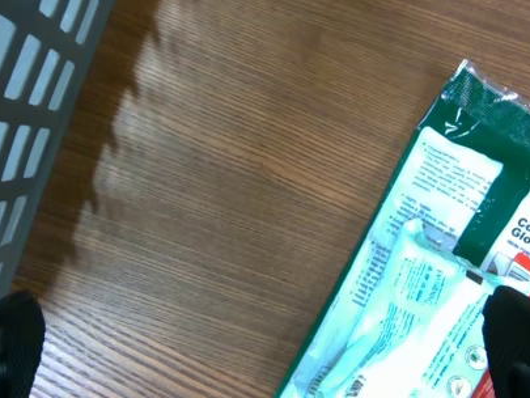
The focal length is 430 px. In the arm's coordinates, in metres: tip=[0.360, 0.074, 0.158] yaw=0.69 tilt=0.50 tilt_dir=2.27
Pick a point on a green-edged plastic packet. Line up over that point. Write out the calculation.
Green-edged plastic packet: pixel (514, 187)
Spot straight below the gripper: (263, 228)
Error right in the picture ~ 0.152 m
Error up in the picture ~ 0.027 m
Picture right, in the arm's axes = (cos(yaw), sin(yaw)) = (cos(0.69), sin(0.69)) = (0.771, 0.637)
Picture up, in the arm's axes = (-sin(yaw), cos(yaw)) = (-0.637, 0.771)
Move = error right * picture right + error up * picture up = 0.152 * (0.771, 0.637) + 0.027 * (-0.637, 0.771) = (0.100, 0.118) m
Target = tip + move = (0.360, 0.074) + (0.100, 0.118) = (0.460, 0.192) m
Length of the move = sqrt(0.100**2 + 0.118**2) = 0.155 m
Already lined up (within 0.02 m)? 0.155 >= 0.02, so no
